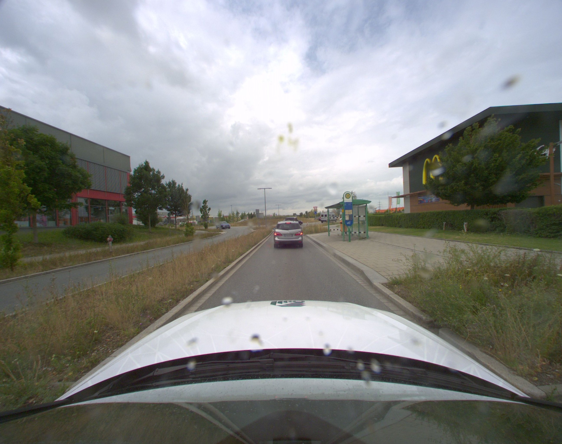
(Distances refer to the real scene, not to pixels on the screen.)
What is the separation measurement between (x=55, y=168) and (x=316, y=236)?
63.7 feet

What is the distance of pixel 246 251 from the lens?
33.9 feet

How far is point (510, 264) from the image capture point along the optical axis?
4.11 m

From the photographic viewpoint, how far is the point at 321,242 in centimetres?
1321

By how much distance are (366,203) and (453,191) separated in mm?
5409

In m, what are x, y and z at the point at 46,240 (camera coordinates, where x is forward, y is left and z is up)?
(16.30, 18.49, -1.49)

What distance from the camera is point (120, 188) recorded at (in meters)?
31.0

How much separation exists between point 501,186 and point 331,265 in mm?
11791

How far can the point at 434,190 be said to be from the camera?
14.3 metres

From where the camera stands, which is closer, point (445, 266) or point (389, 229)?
point (445, 266)

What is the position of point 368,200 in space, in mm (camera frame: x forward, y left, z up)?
(12895, -5112, 1213)

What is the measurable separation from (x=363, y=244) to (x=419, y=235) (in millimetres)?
4615

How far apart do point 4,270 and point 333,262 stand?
12.1 m

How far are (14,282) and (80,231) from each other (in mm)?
14103

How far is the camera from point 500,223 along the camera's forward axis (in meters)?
11.4

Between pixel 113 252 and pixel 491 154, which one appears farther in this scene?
pixel 491 154

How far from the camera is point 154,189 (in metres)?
26.9

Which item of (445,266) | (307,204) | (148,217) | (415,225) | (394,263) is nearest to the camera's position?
(445,266)

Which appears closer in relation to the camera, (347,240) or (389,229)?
(347,240)

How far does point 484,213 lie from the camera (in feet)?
39.0

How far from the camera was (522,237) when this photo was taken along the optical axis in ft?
30.2

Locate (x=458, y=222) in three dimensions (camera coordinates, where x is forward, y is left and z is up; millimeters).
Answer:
(13774, -11399, -86)

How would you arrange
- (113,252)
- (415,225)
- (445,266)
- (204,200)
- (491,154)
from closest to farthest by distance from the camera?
(445,266) → (113,252) → (491,154) → (415,225) → (204,200)
